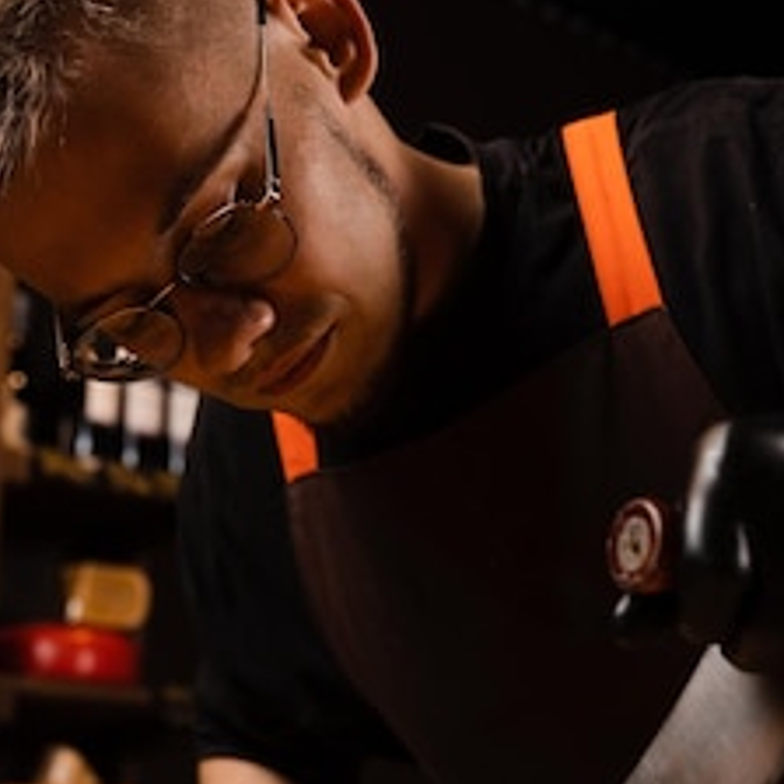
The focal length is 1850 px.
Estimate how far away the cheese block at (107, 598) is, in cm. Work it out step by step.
Endpoints: (62, 598), (152, 598)
Real size ≈ 17.4 cm
Size in pixels = 152 - 62 = 90 px
Depth = focal length * real size / size in pixels = 1850 * 17.4 / 90 = 357.7 cm
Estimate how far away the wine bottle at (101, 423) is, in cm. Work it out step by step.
Endpoints: (103, 382), (94, 464)
Real size ≈ 16.2 cm
Size in pixels = sqrt((103 - 94)^2 + (464 - 382)^2) = 82 px
Depth = focal length * real size / size in pixels = 1850 * 16.2 / 82 = 365.5 cm
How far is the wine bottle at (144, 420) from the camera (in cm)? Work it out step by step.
Endpoints: (147, 379), (143, 469)
Real size ≈ 17.8 cm
Size in pixels = sqrt((147 - 143)^2 + (469 - 379)^2) = 90 px
Depth = focal length * real size / size in pixels = 1850 * 17.8 / 90 = 365.9 cm
